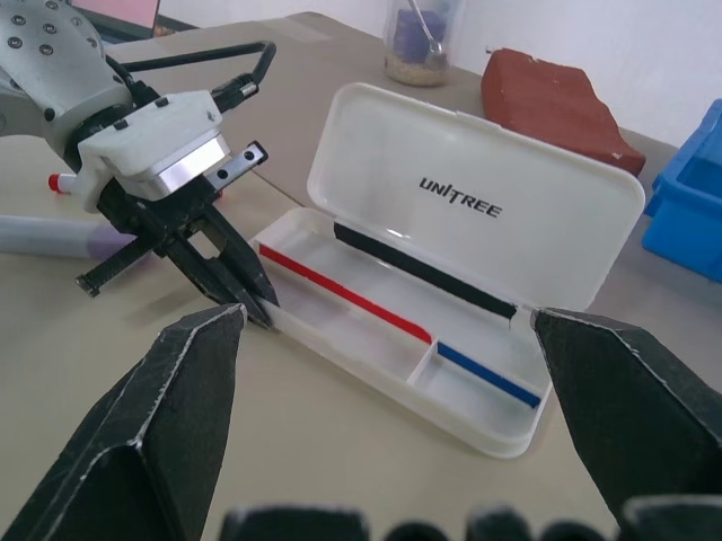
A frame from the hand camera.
**Question:** Does the surface at column 566, row 86 or the black strip sit farther from the camera?
**Answer:** the surface at column 566, row 86

**Question:** Where in the image do you see the thin red strip, and how far from the camera (in mm)?
**Answer:** column 344, row 296, 279 mm

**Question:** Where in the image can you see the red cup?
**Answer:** The camera can't see the red cup from here.

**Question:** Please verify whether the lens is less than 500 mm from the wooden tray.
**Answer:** I don't see any wooden tray in this image.

**Question:** Length of the straight line joining the surface at column 266, row 212 and the short blue strip near column 486, row 374?
**Answer:** ~200 mm

**Question:** Point to the red marker, then give the depth in mm.
**Answer:** column 53, row 179, 327 mm

